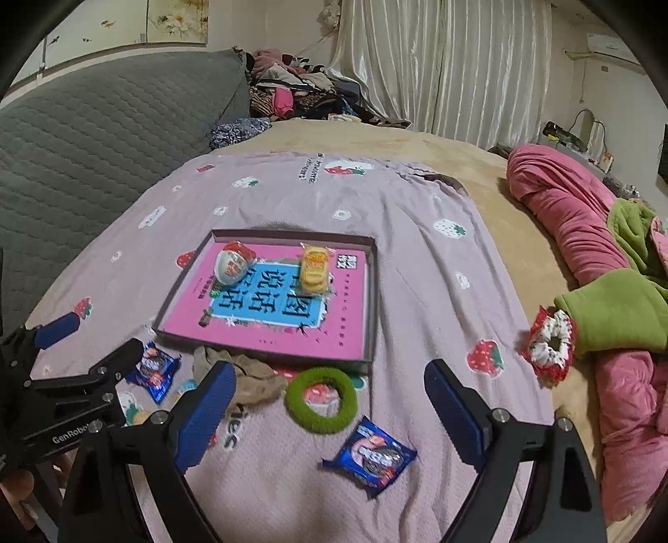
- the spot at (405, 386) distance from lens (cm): 27.7
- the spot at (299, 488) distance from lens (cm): 19.4
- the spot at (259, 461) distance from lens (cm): 21.2
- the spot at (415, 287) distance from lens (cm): 38.1
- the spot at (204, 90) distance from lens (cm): 85.5
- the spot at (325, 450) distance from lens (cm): 22.5
